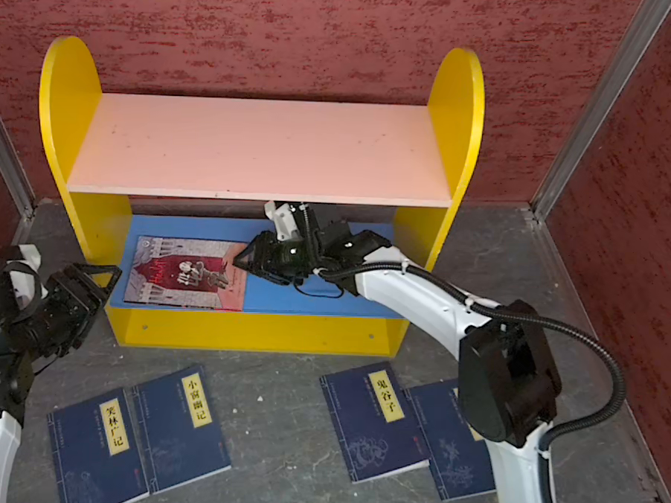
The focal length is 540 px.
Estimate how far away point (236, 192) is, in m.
0.68
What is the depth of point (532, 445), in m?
0.58
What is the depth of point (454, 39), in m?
0.96
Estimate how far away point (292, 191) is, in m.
0.68
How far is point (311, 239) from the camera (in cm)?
74.4
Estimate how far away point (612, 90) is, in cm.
101.9
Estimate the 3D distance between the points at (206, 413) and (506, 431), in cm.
50.6
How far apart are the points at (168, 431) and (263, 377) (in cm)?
18.8
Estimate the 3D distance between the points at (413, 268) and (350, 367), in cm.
37.9
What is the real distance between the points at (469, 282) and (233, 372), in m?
0.53
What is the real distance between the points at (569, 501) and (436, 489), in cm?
20.7
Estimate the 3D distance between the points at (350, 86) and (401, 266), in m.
0.49
